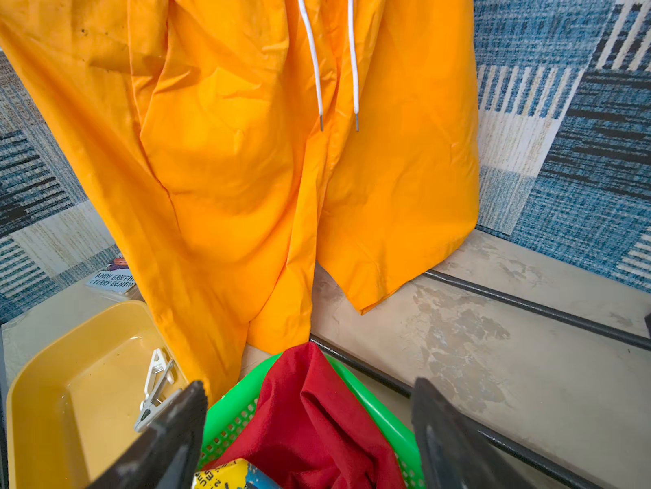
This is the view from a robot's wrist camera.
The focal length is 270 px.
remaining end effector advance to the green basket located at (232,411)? 0.10m
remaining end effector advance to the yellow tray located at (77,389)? 0.19m
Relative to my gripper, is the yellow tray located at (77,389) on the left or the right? left
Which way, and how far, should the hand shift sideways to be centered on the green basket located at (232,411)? 0.07m left
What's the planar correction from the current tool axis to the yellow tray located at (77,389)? 0.32m left, 0.25m down
